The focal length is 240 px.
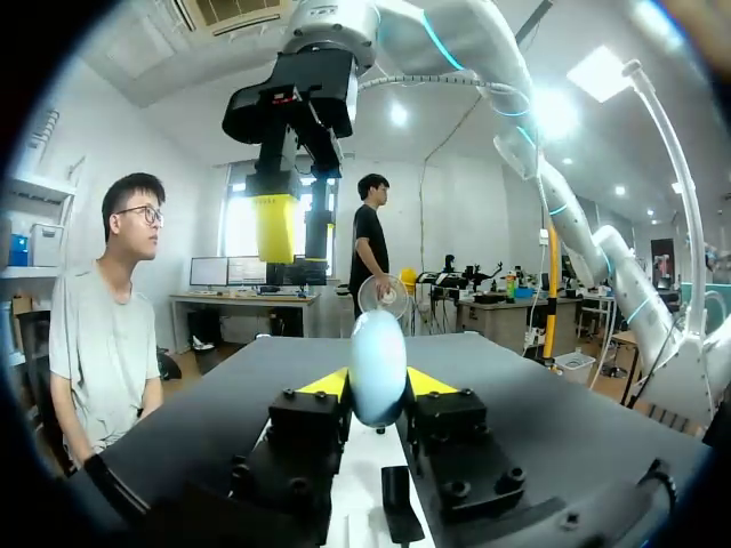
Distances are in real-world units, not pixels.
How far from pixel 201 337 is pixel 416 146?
340.3 centimetres

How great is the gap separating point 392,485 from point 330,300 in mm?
2523

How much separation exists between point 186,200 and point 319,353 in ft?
9.477

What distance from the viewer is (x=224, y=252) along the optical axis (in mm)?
2675

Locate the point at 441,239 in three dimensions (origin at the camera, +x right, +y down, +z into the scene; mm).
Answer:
(780, -482, 2789)

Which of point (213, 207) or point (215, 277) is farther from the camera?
point (213, 207)

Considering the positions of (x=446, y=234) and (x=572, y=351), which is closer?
(x=572, y=351)

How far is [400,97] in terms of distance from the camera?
175.5 centimetres

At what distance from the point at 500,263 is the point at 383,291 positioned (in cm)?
194.1

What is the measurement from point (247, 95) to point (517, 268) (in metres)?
2.653

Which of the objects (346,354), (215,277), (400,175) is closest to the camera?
(346,354)

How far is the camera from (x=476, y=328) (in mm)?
1565

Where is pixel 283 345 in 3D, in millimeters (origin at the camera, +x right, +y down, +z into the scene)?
(-254, 182, 610)

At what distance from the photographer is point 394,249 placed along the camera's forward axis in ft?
9.104

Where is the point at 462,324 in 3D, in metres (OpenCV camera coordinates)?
(0.679, 0.361, 1.802)

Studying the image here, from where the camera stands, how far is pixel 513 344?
145.6cm

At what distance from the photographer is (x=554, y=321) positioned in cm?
81.7

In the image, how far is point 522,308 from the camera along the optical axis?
4.813ft

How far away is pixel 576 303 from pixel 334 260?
2.541 meters

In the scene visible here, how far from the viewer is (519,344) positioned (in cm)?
145.9

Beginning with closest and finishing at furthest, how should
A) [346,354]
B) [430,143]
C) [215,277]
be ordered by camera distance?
[346,354]
[215,277]
[430,143]

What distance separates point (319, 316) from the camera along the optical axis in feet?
8.425

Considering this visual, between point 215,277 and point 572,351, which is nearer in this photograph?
point 572,351
